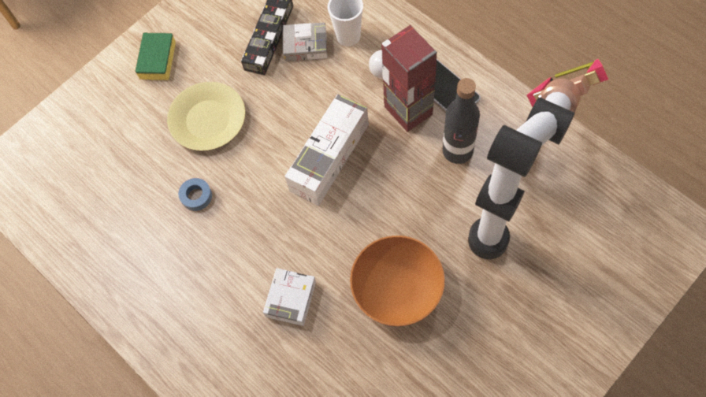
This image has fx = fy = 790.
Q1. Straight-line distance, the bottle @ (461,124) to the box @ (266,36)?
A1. About 0.48 metres

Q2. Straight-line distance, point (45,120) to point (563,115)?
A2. About 1.02 metres

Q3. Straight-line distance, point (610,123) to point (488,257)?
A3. About 1.11 metres

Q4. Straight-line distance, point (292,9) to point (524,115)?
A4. About 0.54 metres

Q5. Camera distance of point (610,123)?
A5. About 2.34 metres

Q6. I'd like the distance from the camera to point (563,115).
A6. About 1.21 metres

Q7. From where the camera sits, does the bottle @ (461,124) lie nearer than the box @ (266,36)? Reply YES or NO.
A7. YES

